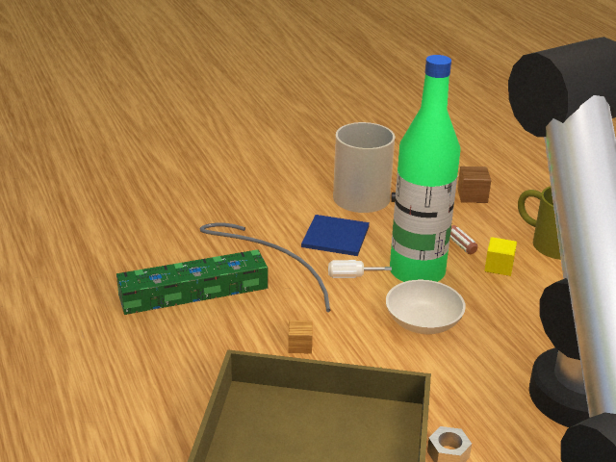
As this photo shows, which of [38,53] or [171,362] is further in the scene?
[38,53]

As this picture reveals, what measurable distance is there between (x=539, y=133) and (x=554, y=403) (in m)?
0.297

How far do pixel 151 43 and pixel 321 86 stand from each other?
1.321ft

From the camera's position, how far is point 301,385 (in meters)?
1.054

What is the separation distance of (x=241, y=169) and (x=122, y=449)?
24.17 inches

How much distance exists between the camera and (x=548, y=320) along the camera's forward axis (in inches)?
39.24

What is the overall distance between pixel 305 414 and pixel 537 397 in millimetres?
257

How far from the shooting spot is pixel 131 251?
4.232 feet

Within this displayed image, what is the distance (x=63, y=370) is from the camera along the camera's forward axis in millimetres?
1081

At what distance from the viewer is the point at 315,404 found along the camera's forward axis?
1.037 meters

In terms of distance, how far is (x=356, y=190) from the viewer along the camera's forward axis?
1.370 meters

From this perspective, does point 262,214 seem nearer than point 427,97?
No

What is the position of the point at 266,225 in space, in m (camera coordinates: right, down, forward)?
(-0.060, -0.008, 1.353)

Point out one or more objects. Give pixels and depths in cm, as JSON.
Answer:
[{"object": "tile", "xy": [335, 235], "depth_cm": 132.3}, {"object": "screwdriver", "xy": [463, 240], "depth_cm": 130.0}]

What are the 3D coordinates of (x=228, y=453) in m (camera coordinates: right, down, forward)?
(-0.082, 0.231, 0.972)

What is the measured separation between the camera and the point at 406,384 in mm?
1030

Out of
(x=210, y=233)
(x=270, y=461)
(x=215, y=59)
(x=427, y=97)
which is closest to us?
(x=270, y=461)

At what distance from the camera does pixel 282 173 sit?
4.871 ft
